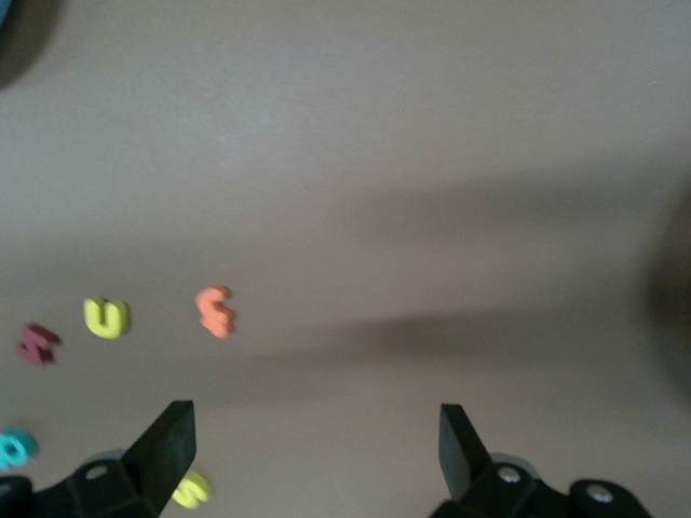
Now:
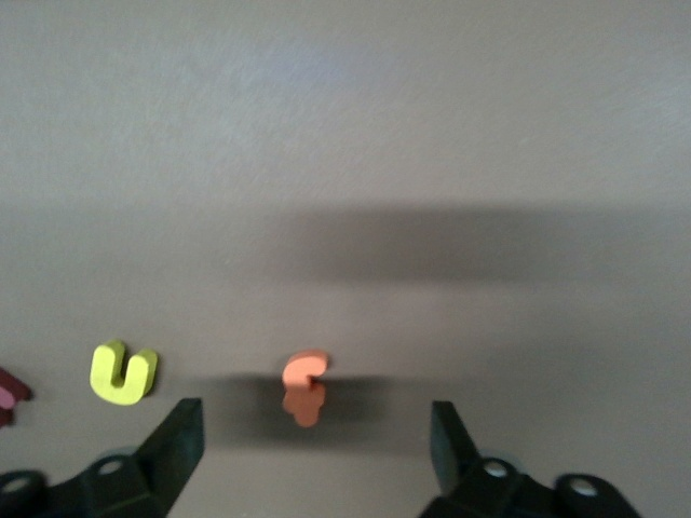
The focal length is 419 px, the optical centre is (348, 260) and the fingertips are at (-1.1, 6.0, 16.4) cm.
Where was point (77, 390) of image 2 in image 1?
[82, 332]
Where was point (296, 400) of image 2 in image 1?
[209, 319]
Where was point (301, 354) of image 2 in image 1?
[207, 288]
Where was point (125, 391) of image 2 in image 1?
[109, 329]
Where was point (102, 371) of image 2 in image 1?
[91, 317]
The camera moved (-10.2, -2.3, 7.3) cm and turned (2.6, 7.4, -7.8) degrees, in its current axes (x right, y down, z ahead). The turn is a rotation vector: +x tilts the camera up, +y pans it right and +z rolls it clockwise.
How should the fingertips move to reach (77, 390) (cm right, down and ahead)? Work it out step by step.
In image 1: (82, 332)
Lens distortion: small
With the camera's turn undone = (82, 332) rotated by (-2.6, -7.4, 7.8) degrees = (-13, 315)
Disparity in x = -13 − 77 = -90 px
Pixels from centre = -13 − 348 = -361 px
Depth = (focal length × move right − pixels from centre × move ahead) / disparity = (419 × (-10.2) − (-361) × 7.3) / (-90) = (-4273.8 − (-2635.3)) / (-90) = -1638.5 / (-90) = 18.2 cm
Right of the camera ≈ -12.0 cm
Down from the camera ≈ 5.7 cm
From the fingertips = (right, down, depth) − fingertips = (-12.0, 5.7, 18.2) − (-1.1, 6.0, 16.4) = (-10.9, -0.3, 1.8) cm
Would the fingertips close on that exact spot? no
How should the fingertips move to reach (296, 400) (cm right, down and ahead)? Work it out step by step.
In image 1: (209, 319)
Lens distortion: small
With the camera's turn undone = (209, 319) rotated by (-2.6, -7.4, 7.8) degrees = (136, 318)
Disparity in x = 136 − 296 = -160 px
Pixels from centre = 136 − 348 = -212 px
Depth = (focal length × move right − pixels from centre × move ahead) / disparity = (419 × (-10.2) − (-212) × 7.3) / (-160) = (-4273.8 − (-1547.6)) / (-160) = -2726.2 / (-160) = 17.0 cm
Right of the camera = (x − centre x) × depth / focal length = (296 − 348) × 17.0 / 419 = -2.1 cm
Down from the camera = (y − centre y) × depth / focal length = (400 − 260) × 17.0 / 419 = 5.7 cm
From the fingertips = (right, down, depth) − fingertips = (-2.1, 5.7, 17.0) − (-1.1, 6.0, 16.4) = (-1.0, -0.3, 0.6) cm
Would the fingertips close on that exact spot? maybe
